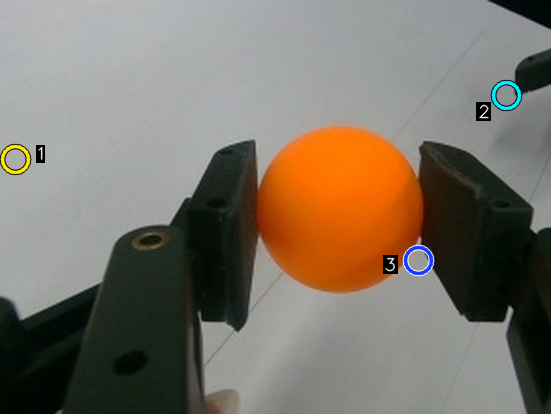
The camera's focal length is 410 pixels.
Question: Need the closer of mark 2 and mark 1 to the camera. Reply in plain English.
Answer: Mark 1 sits closer.

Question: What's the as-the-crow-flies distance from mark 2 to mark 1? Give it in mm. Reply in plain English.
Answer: About 331 mm, straight-line.

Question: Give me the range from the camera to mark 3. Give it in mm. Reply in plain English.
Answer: It's roughly 211 mm from the lens.

